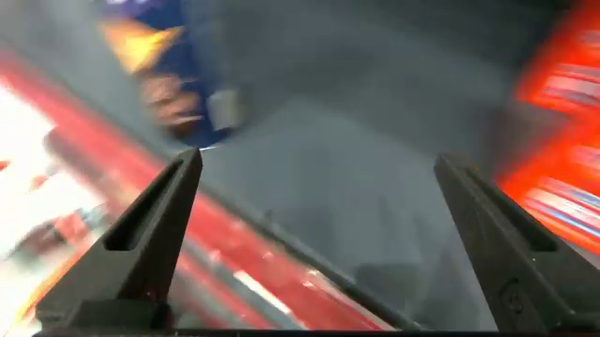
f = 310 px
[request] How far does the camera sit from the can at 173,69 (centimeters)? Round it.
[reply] 18
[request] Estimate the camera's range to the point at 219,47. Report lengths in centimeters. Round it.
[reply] 34
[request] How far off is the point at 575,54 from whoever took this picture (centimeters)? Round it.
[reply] 25
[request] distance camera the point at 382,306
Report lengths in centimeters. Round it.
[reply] 19
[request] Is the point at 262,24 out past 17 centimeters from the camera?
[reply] yes
